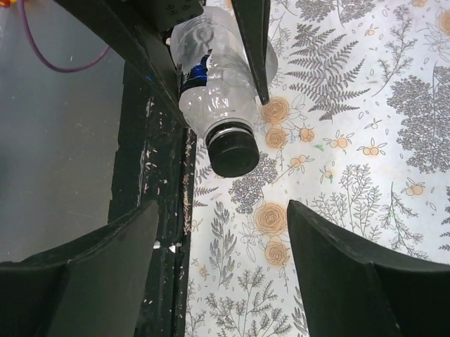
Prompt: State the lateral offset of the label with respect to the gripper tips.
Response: left by 1.8 cm

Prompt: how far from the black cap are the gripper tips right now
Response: 3.1 cm

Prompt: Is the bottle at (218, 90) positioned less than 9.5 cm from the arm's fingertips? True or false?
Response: true

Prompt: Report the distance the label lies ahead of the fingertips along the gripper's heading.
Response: 7.6 cm

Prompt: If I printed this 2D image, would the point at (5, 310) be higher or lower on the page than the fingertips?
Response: lower

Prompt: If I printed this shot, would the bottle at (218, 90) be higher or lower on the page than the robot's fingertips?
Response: higher

